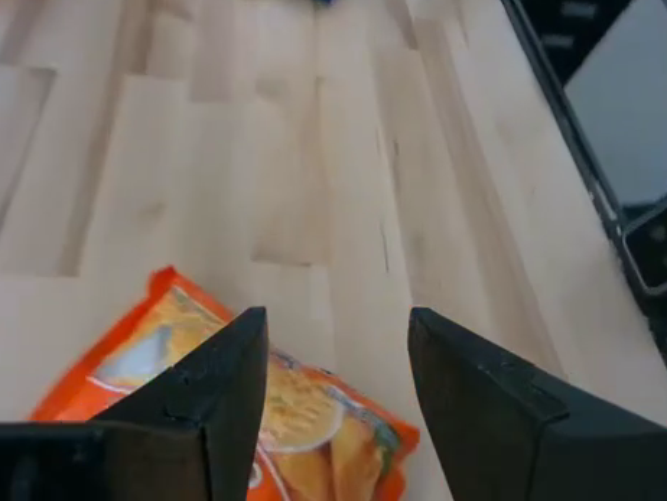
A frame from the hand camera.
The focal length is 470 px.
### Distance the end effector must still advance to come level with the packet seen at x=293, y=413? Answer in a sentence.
To be level with the packet seen at x=293, y=413, the gripper must still advance 5.0 centimeters.

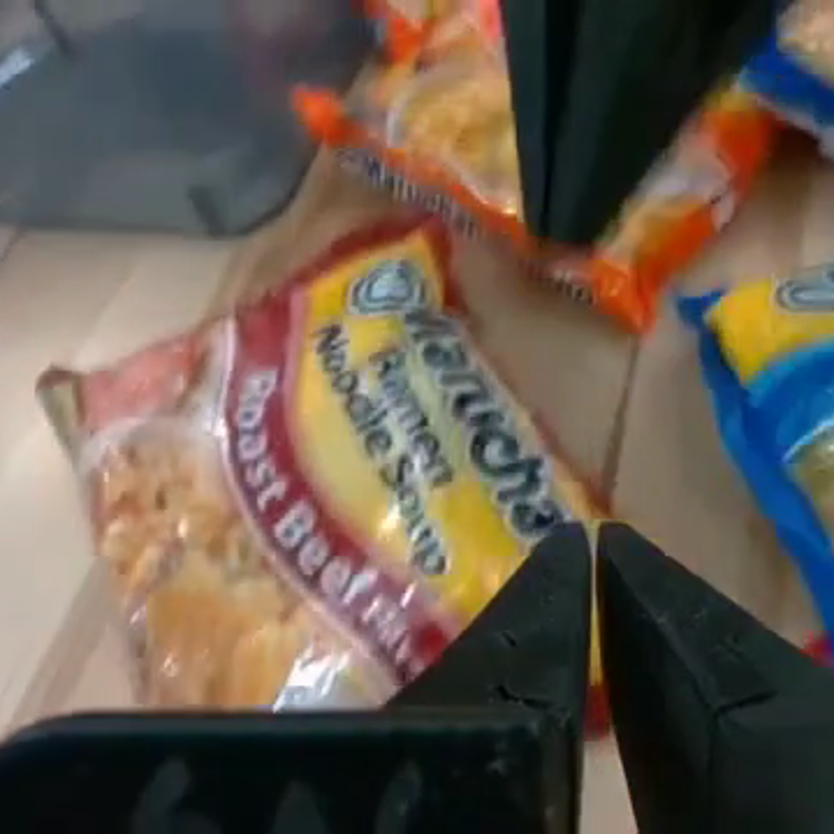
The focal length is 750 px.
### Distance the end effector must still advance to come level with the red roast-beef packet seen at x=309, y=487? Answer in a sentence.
To be level with the red roast-beef packet seen at x=309, y=487, the gripper must still advance 5.2 centimeters.

